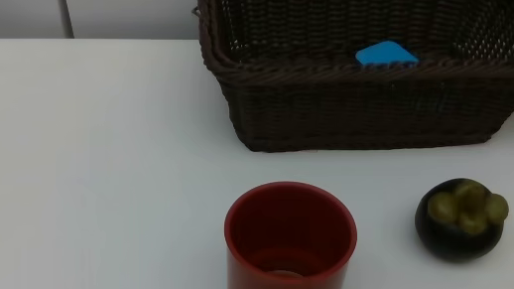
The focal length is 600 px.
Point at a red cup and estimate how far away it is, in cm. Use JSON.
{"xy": [291, 263], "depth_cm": 43.7}
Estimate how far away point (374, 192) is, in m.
0.51
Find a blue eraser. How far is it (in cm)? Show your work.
Location: (385, 54)
Edge pixels: (356, 54), (407, 51)
Size in pixels = √((407 − 356)² + (54 − 51)²) = 51 px
Physical size ≈ 4.8 cm
Distance = focal length × physical size / size in pixels = 600 × 4.8 / 51 = 56.5 cm
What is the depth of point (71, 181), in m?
0.50
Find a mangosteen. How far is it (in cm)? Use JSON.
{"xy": [461, 218], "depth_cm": 43.0}
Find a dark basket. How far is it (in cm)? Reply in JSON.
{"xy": [365, 107], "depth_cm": 49.1}
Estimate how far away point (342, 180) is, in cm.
51.6
